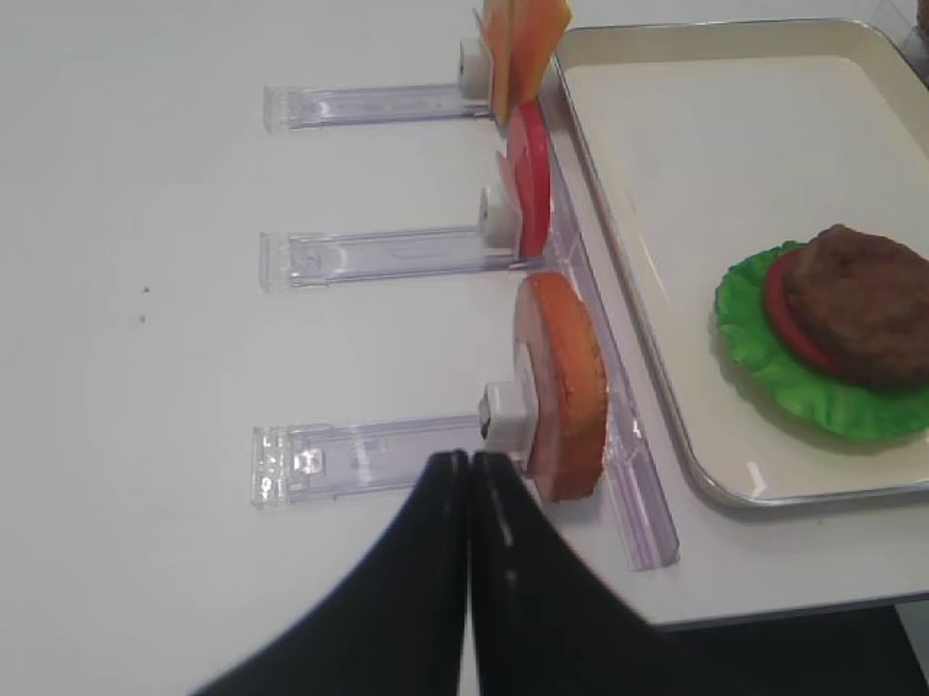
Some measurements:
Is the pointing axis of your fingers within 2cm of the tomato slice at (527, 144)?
Nope.
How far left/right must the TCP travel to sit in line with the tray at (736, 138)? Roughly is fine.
Right 19cm.
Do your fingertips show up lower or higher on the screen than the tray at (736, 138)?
Lower.
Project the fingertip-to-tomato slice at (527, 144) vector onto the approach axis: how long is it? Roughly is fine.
Roughly 27cm.
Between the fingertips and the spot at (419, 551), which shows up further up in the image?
The fingertips.
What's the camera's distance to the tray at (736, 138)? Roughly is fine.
Roughly 49cm.
